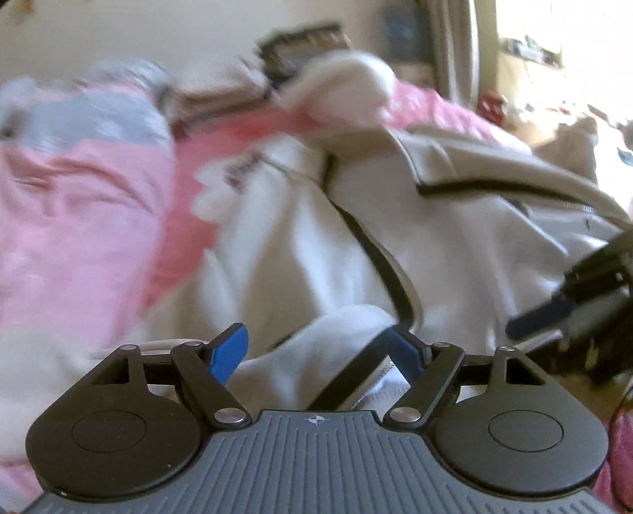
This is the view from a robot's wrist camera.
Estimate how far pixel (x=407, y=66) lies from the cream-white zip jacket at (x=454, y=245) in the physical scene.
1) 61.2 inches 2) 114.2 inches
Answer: 1)
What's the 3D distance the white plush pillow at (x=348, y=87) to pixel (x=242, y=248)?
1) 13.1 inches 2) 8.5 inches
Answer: 1)
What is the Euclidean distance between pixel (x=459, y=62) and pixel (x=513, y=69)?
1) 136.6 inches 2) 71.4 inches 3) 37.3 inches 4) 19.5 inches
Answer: 4)
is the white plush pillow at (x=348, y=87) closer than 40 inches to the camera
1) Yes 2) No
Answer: 1)
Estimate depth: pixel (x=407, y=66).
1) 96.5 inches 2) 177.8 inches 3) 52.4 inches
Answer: 3)
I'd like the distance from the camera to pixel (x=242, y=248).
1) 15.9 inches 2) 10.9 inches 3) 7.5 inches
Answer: 2)
